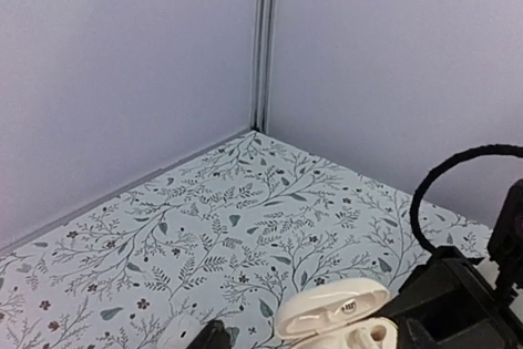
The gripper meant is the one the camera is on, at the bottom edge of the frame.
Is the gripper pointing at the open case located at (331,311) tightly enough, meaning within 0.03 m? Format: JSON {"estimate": false}
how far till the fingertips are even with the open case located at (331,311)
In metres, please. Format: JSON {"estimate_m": 0.044}
